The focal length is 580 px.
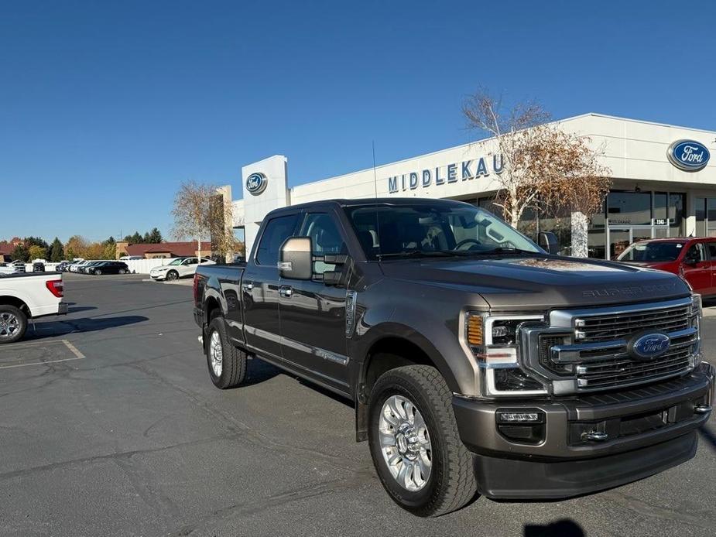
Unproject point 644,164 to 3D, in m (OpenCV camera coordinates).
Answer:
(10.33, -3.76, 21.08)

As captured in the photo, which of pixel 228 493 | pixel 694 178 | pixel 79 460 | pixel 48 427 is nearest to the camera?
pixel 228 493

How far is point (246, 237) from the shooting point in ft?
134

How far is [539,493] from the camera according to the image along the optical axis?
2.98 m

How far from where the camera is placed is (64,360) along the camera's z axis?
9.28 m

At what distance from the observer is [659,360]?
3303 millimetres

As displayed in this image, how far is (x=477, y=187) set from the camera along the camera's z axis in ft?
75.3

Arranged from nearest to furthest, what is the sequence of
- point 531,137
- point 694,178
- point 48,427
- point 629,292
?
point 629,292 < point 48,427 < point 531,137 < point 694,178

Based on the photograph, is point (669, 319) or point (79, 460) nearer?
point (669, 319)

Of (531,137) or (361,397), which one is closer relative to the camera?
(361,397)

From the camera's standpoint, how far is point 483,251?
4.61 meters

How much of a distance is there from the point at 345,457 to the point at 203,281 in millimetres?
3611

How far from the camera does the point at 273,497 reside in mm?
3857

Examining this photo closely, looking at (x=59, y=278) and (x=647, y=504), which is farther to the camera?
(x=59, y=278)

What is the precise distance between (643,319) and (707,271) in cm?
1193

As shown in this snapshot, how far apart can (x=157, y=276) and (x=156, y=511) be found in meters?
37.3

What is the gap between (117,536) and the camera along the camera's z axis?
11.1 ft

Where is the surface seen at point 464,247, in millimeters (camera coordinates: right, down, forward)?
(853, -170, 4668)

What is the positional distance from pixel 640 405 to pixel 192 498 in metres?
2.82

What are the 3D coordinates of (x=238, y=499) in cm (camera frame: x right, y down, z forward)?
(-78, 152, 384)

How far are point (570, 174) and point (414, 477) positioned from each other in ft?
52.5

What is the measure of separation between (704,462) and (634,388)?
1637 millimetres

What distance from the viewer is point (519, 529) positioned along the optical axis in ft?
10.9
